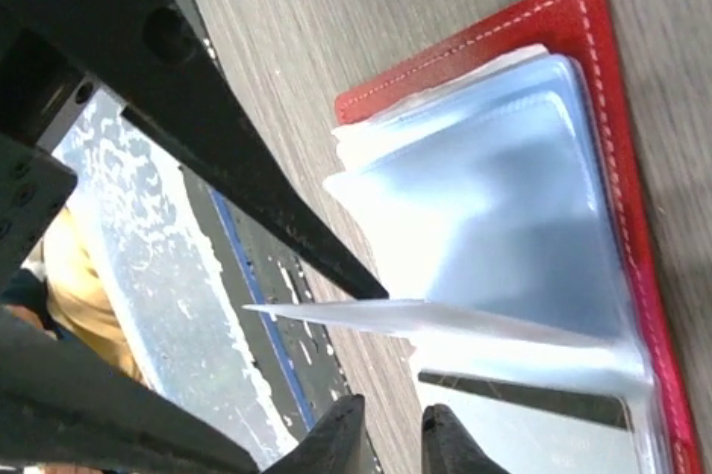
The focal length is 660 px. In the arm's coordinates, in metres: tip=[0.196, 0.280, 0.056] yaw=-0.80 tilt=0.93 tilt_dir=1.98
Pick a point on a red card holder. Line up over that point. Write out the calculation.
Red card holder: pixel (561, 18)
Where the gripper would land: (516, 350)
Offset right in the image ≈ -0.001 m
Offset up in the image ≈ 0.078 m
Image right, in the arm's axes = (cos(yaw), sin(yaw)) = (cos(-0.80), sin(-0.80)) = (0.697, -0.717)
Image up, in the arm's axes = (-sin(yaw), cos(yaw)) = (0.717, 0.697)
Move = offset right × image right + offset up × image up = -0.001 × (0.697, -0.717) + 0.078 × (0.717, 0.697) = (0.055, 0.055) m
Goal = tip + move = (0.196, 0.280) + (0.055, 0.055) = (0.251, 0.335) m
Distance to move = √(0.055² + 0.055²) = 0.078 m
Lined up already (within 0.02 m)? 0.078 ≥ 0.02, so no
